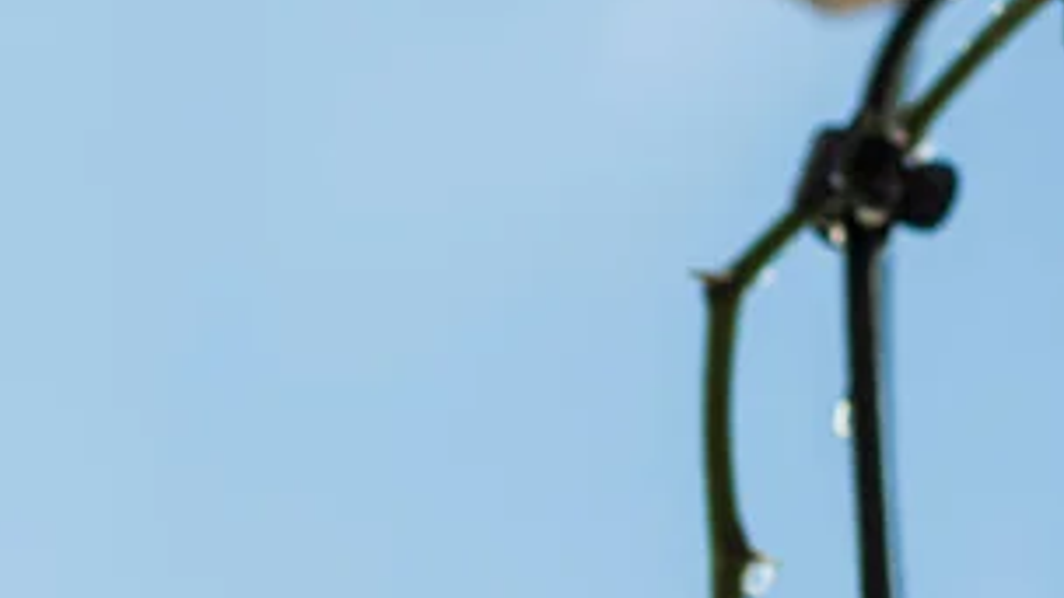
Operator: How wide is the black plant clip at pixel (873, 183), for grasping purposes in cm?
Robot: 1.6 cm
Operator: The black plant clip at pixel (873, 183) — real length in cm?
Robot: 2.3 cm
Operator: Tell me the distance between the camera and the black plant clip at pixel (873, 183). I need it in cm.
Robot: 57.7 cm
